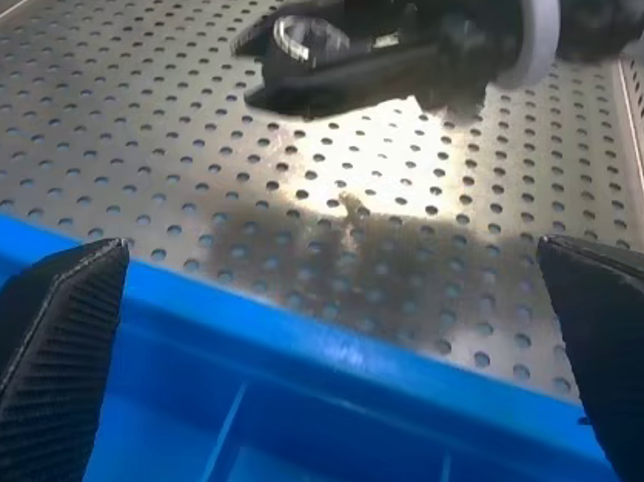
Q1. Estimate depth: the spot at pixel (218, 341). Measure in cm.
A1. 17.1

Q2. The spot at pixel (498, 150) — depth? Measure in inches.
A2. 13.5

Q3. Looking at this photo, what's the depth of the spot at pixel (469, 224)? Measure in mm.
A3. 296

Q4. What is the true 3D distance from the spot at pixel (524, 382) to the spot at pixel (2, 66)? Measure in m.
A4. 0.325

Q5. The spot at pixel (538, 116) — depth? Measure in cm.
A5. 37.4

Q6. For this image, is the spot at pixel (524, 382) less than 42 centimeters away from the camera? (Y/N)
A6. Y

